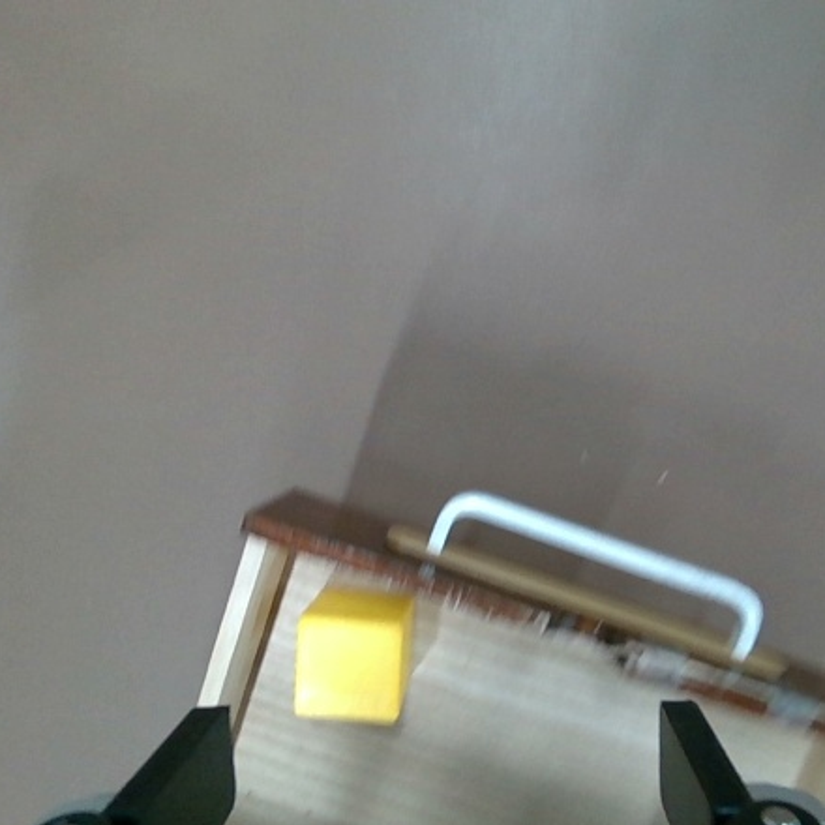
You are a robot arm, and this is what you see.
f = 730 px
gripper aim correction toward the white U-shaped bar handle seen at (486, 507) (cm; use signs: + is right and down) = [1, -1]
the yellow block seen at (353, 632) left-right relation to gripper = left
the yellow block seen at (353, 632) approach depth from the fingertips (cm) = 17
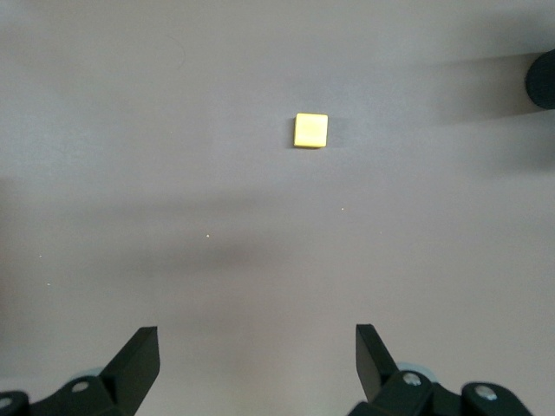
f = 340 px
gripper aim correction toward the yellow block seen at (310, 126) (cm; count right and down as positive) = [6, -15]
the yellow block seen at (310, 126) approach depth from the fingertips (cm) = 38
